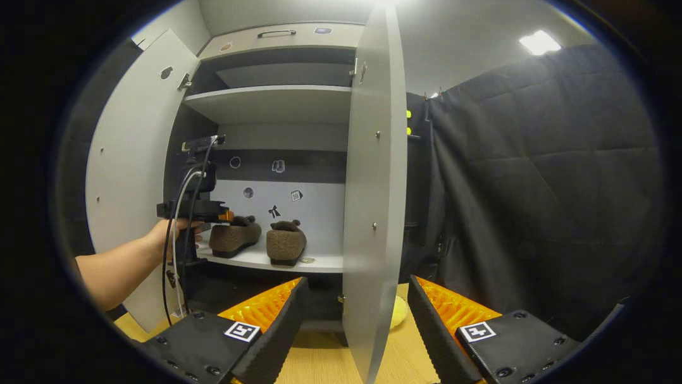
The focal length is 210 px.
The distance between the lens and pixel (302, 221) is 26 inches.
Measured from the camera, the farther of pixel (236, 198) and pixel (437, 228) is pixel (437, 228).
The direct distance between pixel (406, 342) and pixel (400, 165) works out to 25 inches.
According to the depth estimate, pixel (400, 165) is 6 inches from the camera.
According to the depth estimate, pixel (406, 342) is 17 inches from the camera.
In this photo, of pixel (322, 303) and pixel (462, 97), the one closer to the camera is pixel (322, 303).
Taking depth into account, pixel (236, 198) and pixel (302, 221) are 10 inches apart.
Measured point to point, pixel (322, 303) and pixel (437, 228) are 36 inches apart.
